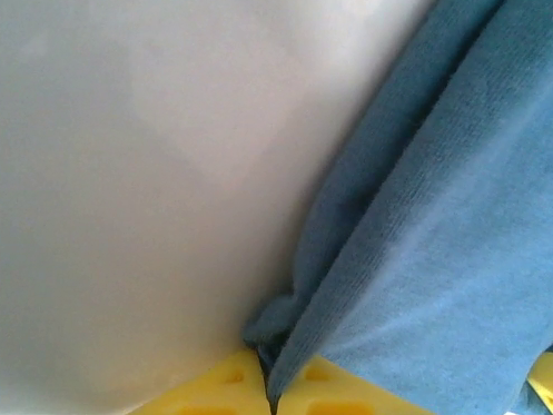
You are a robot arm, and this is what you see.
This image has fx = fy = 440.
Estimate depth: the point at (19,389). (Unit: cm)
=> 7cm
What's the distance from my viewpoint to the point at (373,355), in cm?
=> 11cm
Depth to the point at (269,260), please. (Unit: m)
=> 0.08m
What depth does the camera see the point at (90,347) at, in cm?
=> 7cm
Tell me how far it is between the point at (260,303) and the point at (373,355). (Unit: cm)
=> 4cm
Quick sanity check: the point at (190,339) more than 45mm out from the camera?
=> yes
